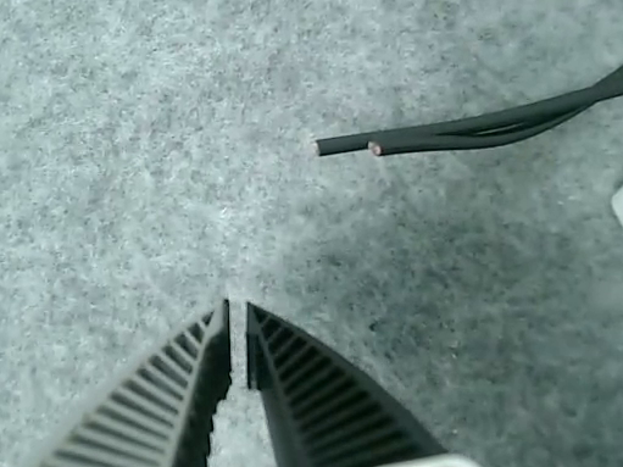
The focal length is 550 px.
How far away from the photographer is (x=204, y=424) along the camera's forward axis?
99 mm

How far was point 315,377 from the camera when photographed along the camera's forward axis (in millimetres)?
101

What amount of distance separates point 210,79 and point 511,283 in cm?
9.7

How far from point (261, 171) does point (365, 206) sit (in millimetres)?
30

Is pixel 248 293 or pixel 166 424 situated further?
pixel 248 293

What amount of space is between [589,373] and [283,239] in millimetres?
81

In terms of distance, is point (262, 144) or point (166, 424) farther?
point (262, 144)

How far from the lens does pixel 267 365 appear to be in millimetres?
107

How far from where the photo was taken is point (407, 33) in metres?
0.14

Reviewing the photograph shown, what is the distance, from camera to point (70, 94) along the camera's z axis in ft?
0.53

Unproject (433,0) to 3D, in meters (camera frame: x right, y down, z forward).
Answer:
(0.031, -0.059, 0.144)

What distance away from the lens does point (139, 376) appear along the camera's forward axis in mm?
97

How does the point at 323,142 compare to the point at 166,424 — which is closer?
the point at 166,424

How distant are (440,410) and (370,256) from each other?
4.1 cm

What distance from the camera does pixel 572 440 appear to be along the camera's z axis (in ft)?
0.45

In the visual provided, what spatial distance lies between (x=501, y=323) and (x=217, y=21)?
112 mm

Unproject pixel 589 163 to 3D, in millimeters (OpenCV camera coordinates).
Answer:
(68, -17, 140)

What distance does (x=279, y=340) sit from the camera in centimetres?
11.2

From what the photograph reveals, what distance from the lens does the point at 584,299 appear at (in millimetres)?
138

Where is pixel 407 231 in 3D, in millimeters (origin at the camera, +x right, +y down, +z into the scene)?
(24, -1, 142)

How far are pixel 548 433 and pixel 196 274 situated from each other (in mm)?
95
